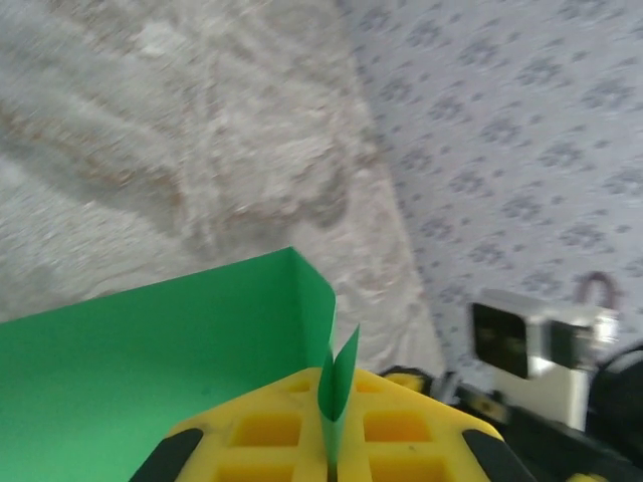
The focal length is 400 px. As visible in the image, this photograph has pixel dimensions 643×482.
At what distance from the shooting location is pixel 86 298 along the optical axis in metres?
0.221

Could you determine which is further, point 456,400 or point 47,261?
point 456,400

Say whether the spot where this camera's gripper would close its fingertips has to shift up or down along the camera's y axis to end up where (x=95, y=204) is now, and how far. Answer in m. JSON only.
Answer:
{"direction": "up", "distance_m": 0.058}

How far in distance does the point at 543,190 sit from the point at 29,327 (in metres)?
0.580

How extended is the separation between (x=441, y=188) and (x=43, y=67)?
522 millimetres

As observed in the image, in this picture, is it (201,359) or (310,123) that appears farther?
(310,123)

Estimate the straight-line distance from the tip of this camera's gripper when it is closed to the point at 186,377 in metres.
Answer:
0.180

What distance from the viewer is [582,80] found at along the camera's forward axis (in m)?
0.495

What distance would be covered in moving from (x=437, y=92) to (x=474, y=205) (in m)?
0.179

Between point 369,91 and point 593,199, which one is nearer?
point 593,199

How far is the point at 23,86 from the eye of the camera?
21.8cm

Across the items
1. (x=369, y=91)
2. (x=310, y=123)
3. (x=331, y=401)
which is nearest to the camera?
(x=331, y=401)

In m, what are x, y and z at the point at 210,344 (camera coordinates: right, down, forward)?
(-0.074, 0.066, 0.252)

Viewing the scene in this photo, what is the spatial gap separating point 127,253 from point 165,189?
56mm

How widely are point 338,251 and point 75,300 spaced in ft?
0.903

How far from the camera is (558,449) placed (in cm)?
19.8

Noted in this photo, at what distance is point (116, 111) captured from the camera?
260mm

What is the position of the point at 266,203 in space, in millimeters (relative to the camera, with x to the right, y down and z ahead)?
(-55, -35, 364)

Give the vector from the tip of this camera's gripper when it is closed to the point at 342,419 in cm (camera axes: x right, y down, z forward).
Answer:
(0.1, -0.6, -2.9)

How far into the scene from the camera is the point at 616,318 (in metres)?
0.528

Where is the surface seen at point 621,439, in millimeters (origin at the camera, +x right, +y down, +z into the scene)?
(181, 122, 240)

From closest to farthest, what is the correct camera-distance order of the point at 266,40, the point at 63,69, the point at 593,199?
the point at 63,69 < the point at 266,40 < the point at 593,199

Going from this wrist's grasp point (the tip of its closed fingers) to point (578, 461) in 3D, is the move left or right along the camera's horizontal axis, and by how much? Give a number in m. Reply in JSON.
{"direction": "right", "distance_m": 0.121}

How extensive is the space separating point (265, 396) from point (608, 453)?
19.9cm

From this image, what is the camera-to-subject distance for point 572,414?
0.220 meters

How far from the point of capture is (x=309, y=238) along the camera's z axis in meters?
0.408

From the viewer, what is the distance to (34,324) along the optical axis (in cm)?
19.9
